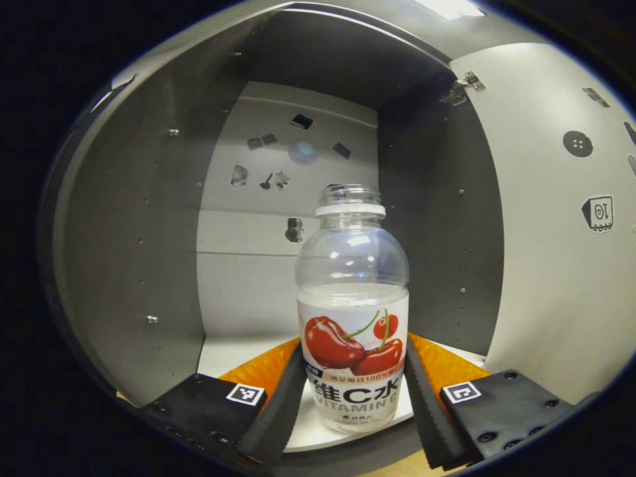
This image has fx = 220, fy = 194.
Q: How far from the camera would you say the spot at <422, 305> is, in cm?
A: Close to 31.3 centimeters.
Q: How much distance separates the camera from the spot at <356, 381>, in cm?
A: 9.0 centimeters.
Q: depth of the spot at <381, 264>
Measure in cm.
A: 10.2 centimeters or so.
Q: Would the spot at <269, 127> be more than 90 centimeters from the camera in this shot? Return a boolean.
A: False
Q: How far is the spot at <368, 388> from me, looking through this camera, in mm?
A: About 90 millimeters.
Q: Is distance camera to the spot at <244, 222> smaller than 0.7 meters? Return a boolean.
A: True
